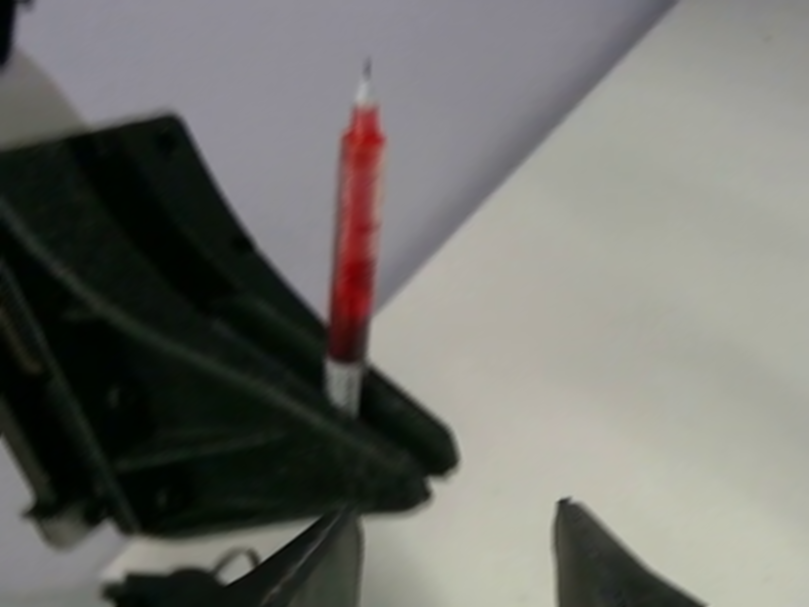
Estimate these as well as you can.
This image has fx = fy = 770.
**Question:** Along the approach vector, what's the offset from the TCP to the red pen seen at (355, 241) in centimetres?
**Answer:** roughly 5.0 cm

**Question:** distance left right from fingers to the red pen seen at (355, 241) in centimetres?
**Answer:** left 2.1 cm

